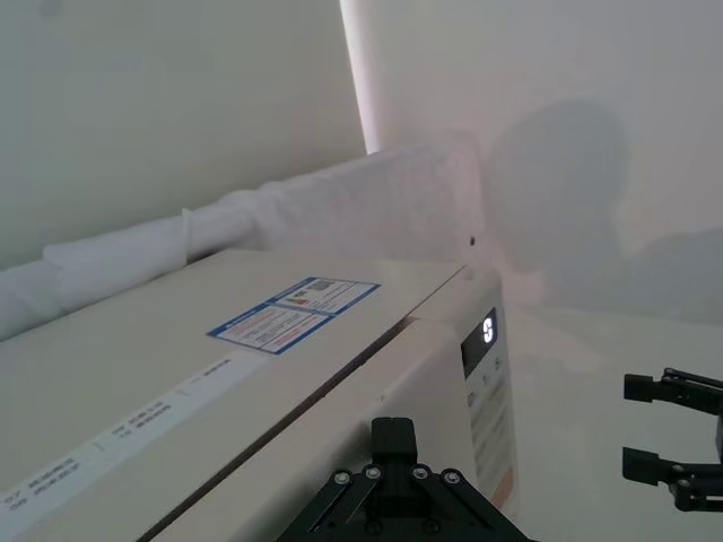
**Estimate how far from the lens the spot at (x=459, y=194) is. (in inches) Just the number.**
34.9

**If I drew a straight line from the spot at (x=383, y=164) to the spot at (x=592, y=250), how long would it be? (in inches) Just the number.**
19.9

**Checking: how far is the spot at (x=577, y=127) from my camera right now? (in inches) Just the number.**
33.1

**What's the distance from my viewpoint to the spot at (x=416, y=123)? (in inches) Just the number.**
37.6

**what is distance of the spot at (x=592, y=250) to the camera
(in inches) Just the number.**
36.1

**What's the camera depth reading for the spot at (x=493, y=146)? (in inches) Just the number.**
36.0

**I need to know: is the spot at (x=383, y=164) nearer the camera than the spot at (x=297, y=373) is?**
no

